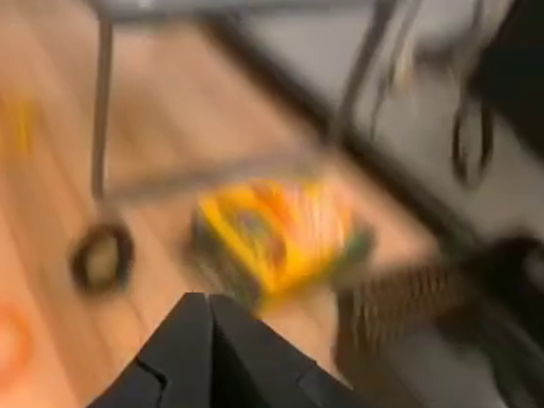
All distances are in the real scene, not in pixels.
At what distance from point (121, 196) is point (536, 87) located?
7.464 feet

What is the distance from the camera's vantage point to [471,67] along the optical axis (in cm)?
257.3

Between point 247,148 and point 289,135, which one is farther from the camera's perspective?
point 289,135

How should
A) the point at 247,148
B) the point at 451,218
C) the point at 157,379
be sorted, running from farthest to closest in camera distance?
the point at 247,148 → the point at 451,218 → the point at 157,379

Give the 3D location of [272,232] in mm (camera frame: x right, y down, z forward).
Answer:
(-1, 17, 341)

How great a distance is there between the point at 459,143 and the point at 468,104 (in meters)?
0.350

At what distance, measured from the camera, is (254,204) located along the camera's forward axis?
35.6 cm

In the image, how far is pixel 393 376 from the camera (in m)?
0.296

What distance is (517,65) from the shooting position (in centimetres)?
238.2

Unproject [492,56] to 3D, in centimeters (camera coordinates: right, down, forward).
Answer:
(87.0, -59.5, 247.1)

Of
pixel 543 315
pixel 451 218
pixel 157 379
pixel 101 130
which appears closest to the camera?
pixel 157 379

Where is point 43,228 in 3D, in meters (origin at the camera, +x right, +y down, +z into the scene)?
(-0.143, 0.015, 0.326)

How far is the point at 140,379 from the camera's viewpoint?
0.066 meters

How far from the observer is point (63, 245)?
12.67 inches

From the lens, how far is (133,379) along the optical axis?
0.217 feet

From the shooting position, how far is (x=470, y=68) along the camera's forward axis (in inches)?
101.08

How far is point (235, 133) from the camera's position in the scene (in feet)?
1.509

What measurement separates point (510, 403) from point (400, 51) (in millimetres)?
2647

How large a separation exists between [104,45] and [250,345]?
0.246 meters

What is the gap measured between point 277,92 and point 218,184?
0.513 feet

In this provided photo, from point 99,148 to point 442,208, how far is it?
9.77 inches

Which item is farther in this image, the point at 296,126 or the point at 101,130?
the point at 296,126

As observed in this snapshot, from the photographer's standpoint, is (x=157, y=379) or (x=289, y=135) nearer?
(x=157, y=379)
